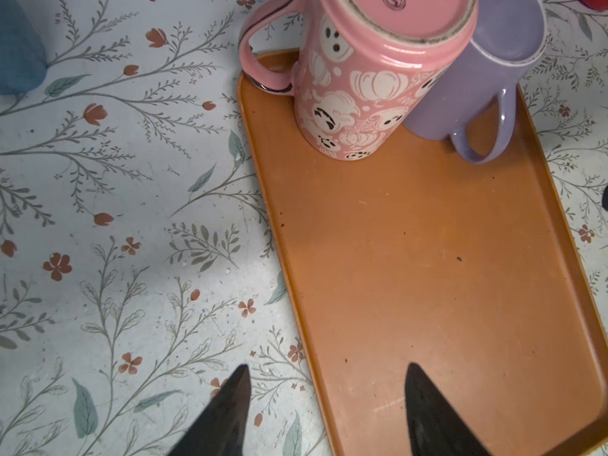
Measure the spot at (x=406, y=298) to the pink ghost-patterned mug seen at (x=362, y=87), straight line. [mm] 160 mm
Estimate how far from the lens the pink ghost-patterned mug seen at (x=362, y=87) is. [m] 0.139 m
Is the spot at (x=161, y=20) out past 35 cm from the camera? nope
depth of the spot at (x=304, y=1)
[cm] 14.0 cm
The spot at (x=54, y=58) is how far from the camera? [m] 0.218 m
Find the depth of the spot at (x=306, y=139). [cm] 22.8 cm
